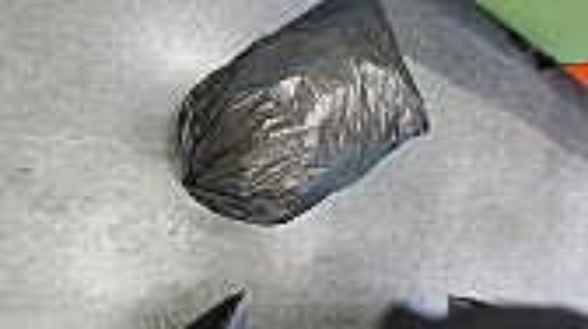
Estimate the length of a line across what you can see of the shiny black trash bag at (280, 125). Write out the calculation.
Actual size: about 33.8 cm
Edge pixels: (182, 185), (398, 55)
Size in pixels = sqrt((398 - 182)^2 + (185 - 55)^2) = 252 px
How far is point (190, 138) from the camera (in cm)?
40.6
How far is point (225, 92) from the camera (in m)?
0.37
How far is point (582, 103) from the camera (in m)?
1.07
